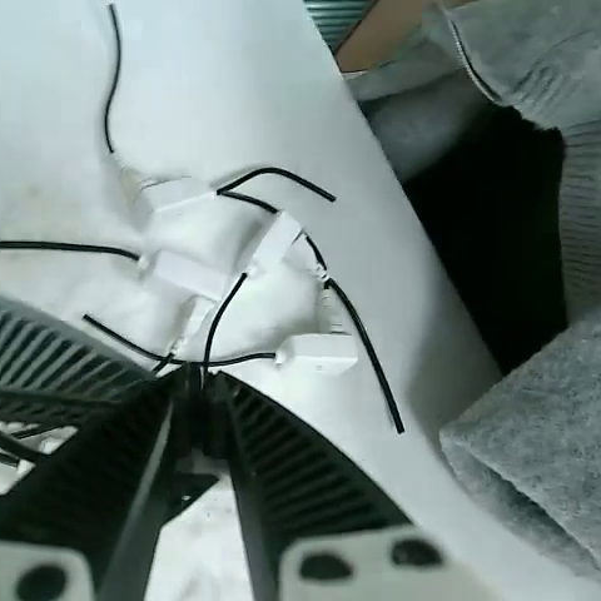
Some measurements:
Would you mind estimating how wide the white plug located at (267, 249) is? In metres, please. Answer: 0.023 m
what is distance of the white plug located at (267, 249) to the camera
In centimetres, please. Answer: 36.1 cm
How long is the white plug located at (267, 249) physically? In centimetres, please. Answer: 4.6 cm
